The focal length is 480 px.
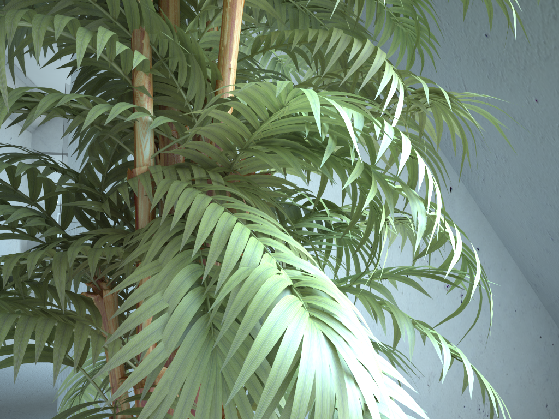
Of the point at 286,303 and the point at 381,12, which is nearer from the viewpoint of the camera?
the point at 286,303

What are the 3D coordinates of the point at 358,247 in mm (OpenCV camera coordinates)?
(99, 47, 603)

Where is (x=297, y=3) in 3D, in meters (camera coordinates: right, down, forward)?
(0.03, -0.31, 0.72)

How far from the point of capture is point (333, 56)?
581 mm

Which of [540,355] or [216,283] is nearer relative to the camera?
[216,283]

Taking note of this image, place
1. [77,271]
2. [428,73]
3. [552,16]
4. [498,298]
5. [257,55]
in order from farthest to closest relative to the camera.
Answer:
[498,298] > [428,73] > [552,16] > [257,55] > [77,271]

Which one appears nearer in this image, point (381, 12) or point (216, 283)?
point (216, 283)

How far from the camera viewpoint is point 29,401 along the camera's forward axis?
1554mm

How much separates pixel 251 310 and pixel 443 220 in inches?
11.2

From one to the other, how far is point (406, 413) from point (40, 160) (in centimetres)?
160

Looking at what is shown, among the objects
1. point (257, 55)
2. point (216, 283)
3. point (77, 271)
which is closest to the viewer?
point (216, 283)

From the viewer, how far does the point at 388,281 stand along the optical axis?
1.80 meters

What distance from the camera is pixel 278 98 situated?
0.42 m

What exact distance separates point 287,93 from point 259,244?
0.13 metres

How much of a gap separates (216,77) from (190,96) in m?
0.04

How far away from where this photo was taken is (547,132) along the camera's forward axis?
1.36 m

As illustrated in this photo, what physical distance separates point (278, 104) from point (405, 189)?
0.56 ft

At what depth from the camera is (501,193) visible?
67.3 inches

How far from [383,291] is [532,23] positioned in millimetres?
956

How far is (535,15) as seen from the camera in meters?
1.17

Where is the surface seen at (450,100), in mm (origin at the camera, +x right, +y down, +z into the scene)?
(232, -148, 659)

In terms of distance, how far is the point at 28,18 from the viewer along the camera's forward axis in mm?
470

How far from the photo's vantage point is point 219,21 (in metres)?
0.66
